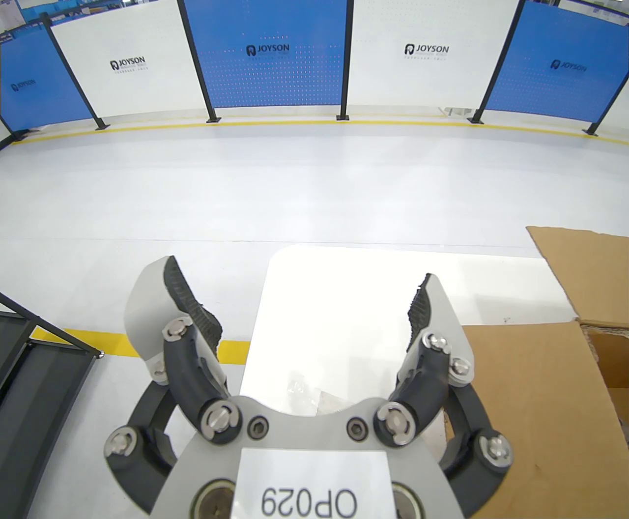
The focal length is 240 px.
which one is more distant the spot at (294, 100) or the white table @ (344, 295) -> The spot at (294, 100)
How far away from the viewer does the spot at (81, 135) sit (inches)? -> About 96.6 in
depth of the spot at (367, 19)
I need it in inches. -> About 73.8 in
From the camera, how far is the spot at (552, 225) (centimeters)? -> About 145.1 cm
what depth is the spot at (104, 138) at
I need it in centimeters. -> About 236.7 cm
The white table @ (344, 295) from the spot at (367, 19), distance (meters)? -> About 2.652 m
